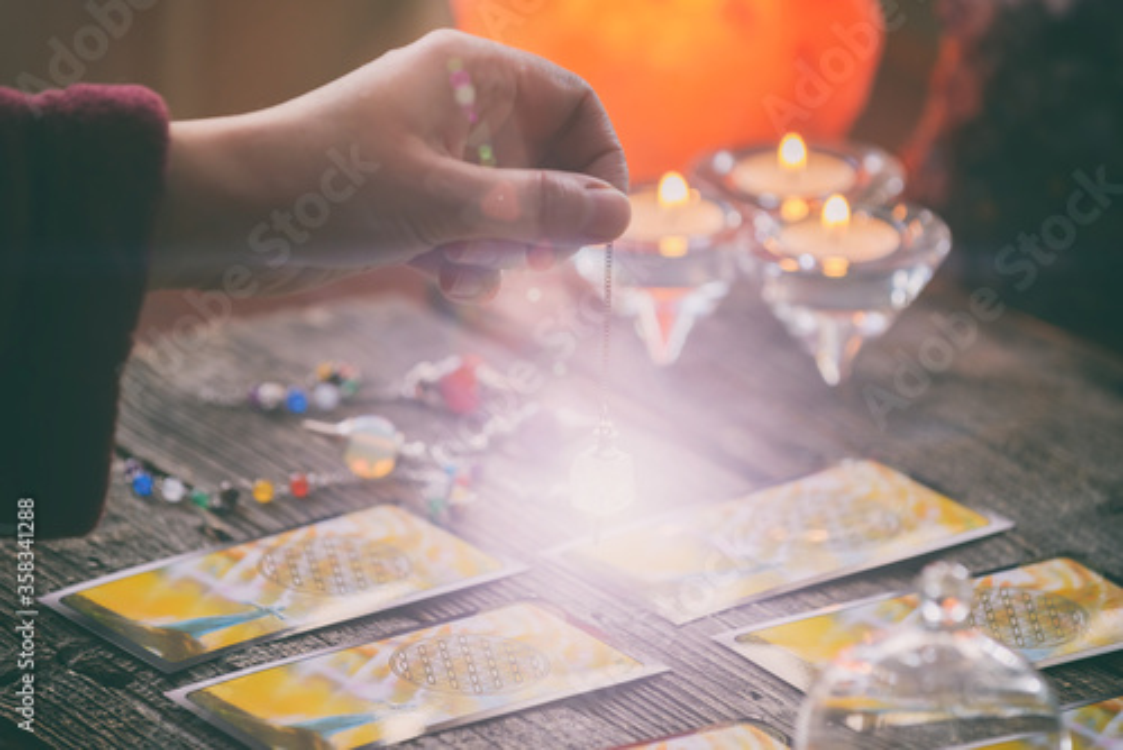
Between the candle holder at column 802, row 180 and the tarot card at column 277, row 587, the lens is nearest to the tarot card.
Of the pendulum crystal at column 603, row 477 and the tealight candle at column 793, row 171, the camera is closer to the pendulum crystal.
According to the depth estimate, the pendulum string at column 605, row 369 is 0.581 meters from the camera.
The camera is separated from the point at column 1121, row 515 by 0.625 meters.
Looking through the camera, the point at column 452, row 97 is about 0.571 meters away.
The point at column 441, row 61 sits 0.569 meters from the camera.
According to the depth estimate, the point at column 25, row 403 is 0.545 meters from the camera.
